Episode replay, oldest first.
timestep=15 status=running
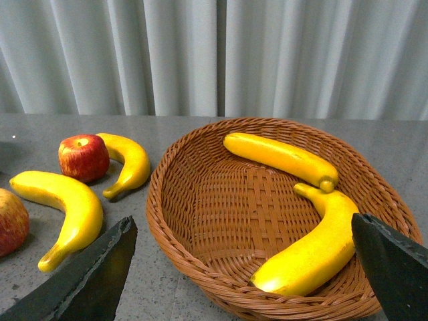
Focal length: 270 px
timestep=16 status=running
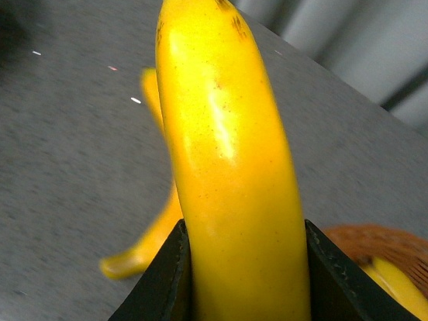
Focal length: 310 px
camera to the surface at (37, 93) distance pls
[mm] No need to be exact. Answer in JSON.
{"result_mm": 276}
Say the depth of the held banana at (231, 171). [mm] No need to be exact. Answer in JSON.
{"result_mm": 78}
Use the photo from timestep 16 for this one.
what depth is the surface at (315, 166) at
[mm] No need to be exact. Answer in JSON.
{"result_mm": 304}
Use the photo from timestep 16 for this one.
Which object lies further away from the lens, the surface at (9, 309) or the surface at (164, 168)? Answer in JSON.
{"result": "surface at (164, 168)"}
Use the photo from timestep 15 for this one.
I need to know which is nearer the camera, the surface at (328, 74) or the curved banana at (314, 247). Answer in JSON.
{"result": "curved banana at (314, 247)"}
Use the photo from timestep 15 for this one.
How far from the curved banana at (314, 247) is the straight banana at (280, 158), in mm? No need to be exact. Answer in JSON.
{"result_mm": 165}
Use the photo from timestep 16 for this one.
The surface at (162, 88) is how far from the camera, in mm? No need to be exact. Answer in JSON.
{"result_mm": 93}
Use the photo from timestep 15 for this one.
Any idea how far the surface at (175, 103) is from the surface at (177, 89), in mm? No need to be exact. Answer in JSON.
{"result_mm": 34}
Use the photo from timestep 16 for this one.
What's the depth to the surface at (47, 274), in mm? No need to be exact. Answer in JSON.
{"result_mm": 215}
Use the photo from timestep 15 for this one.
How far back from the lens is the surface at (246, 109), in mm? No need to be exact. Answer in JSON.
{"result_mm": 660}
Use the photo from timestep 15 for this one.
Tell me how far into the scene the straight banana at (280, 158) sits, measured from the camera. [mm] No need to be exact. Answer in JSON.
{"result_mm": 376}
